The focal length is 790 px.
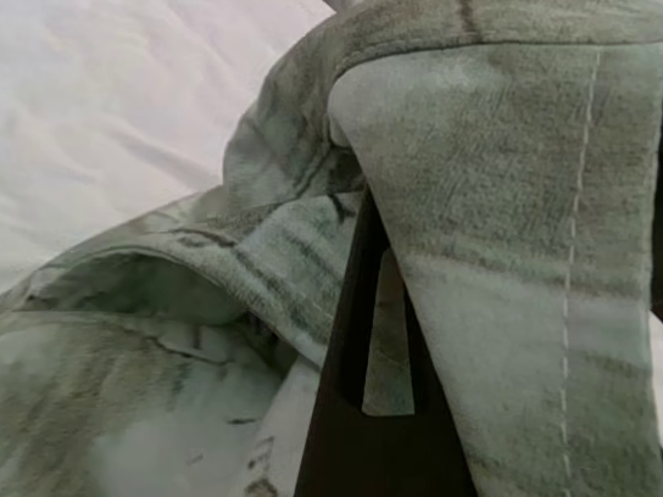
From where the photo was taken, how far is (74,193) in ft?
1.868

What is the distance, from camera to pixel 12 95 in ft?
2.027

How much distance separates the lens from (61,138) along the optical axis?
1.980ft

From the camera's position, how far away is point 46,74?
25.33 inches

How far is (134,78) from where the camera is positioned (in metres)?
0.672

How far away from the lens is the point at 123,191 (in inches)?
22.96

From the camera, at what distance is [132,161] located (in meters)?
0.607

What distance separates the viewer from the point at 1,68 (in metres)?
0.635

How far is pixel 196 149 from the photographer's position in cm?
63.7
